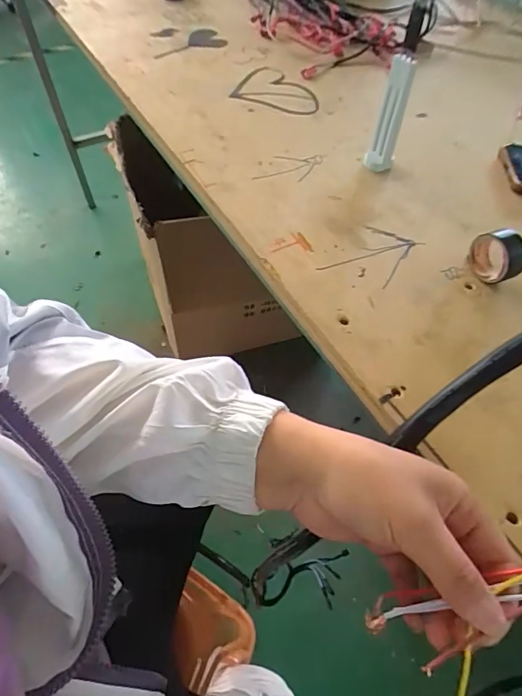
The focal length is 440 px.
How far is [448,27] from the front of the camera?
0.632 metres

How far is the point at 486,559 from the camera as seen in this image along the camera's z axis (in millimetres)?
216

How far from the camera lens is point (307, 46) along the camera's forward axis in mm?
576

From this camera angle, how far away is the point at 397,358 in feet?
1.018

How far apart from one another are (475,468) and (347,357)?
0.343 ft

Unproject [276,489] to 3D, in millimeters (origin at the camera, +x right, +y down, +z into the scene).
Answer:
(8, 75, 231)

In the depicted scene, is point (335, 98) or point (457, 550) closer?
point (457, 550)

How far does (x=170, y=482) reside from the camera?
24.2 centimetres

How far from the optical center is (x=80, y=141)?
1314mm

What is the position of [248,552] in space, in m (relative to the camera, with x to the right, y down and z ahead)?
(-0.027, 0.430, 0.921)

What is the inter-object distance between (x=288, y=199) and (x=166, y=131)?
0.493 ft

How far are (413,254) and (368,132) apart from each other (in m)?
0.161

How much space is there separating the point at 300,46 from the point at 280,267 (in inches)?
15.75

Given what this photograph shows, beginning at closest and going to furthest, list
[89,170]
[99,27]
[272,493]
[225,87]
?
[272,493] → [225,87] → [99,27] → [89,170]

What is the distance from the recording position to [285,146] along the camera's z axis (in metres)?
0.454

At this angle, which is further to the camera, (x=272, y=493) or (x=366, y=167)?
(x=366, y=167)

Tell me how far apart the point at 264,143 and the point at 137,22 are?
1.121 feet

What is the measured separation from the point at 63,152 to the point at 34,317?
1.729 m

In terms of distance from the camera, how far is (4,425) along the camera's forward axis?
0.188 meters

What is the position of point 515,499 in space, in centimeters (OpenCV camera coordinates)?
(14.8, 8.9, 25.5)

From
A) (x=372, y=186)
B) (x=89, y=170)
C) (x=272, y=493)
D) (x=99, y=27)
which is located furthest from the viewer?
(x=89, y=170)

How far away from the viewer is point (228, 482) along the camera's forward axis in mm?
234

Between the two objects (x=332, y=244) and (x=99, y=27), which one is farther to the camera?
(x=99, y=27)
